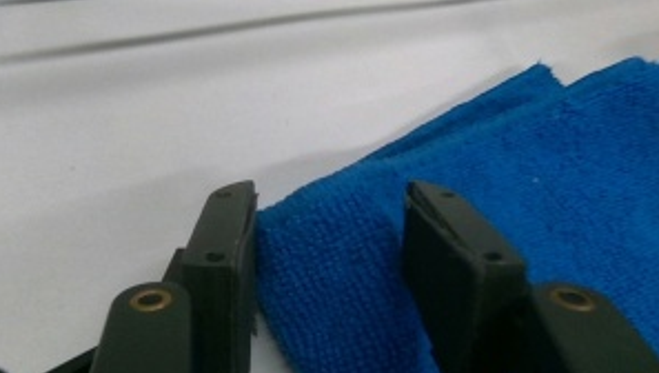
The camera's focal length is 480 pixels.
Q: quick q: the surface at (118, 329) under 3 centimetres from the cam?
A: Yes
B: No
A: B
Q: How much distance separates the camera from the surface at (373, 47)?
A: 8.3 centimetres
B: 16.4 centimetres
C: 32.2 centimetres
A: B
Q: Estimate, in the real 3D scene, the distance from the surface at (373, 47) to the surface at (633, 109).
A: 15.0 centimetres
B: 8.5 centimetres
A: B
